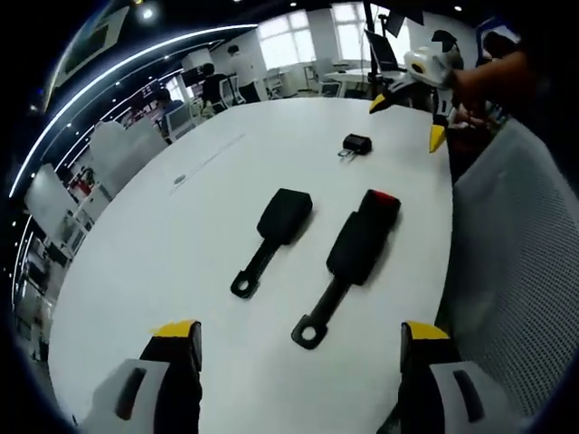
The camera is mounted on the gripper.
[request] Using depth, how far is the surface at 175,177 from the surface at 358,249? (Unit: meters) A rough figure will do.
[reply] 0.51 meters.
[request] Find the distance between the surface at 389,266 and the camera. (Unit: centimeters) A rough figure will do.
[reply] 20 centimeters.
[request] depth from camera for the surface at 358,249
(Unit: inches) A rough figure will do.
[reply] 8 inches.
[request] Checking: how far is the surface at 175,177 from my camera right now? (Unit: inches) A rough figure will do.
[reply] 18 inches.
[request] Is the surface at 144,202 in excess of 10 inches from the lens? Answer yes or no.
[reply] Yes.
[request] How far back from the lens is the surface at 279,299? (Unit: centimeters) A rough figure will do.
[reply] 20 centimeters.
